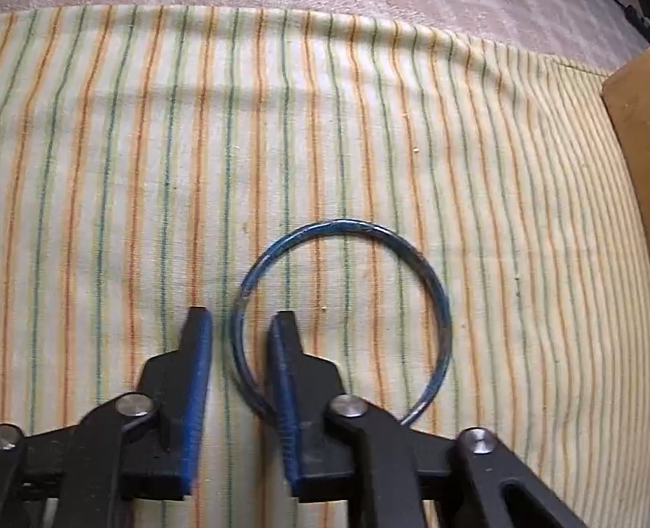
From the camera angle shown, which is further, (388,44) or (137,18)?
(388,44)

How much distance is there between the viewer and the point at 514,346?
0.501 ft

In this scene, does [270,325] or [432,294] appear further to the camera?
[432,294]

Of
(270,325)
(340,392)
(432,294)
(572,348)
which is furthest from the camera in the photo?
(572,348)

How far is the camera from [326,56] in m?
0.150

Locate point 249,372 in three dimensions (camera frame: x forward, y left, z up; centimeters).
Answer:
(11.7, 2.0, -3.0)

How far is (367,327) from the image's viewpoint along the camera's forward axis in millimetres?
132

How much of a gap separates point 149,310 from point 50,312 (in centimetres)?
2.8

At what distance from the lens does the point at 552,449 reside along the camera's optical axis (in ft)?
0.491

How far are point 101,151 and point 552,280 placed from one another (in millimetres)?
178

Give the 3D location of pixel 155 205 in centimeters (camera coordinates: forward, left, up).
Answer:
(11.7, 4.8, 1.6)

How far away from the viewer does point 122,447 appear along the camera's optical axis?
67 millimetres

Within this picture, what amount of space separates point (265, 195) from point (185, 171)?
25 mm

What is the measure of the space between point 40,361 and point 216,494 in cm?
6.0

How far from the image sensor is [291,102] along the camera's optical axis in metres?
0.140

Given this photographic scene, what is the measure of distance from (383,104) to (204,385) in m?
0.117

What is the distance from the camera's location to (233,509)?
106mm

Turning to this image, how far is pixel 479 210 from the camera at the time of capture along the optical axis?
0.161m

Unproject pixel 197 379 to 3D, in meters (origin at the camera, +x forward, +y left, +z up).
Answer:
(0.090, 0.027, -0.026)

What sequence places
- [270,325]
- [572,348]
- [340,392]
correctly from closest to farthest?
[340,392] → [270,325] → [572,348]

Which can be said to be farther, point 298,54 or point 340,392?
point 298,54

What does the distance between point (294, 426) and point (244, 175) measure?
78mm

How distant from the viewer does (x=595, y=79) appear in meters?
0.235
